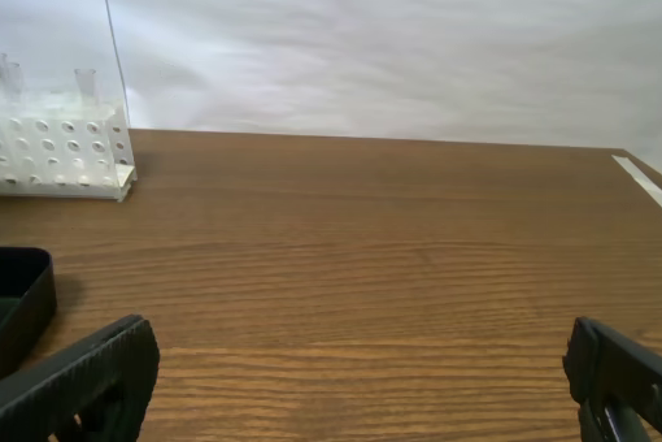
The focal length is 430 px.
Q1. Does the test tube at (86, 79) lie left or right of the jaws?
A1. left

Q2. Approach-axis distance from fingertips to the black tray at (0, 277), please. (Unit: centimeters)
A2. 16.4

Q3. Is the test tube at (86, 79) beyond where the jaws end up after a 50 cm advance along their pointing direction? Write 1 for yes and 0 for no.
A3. 0

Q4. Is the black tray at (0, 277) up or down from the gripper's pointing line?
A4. down

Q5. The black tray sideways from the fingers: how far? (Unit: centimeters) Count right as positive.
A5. -26.0

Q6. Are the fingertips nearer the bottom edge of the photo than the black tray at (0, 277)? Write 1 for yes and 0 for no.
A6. 1

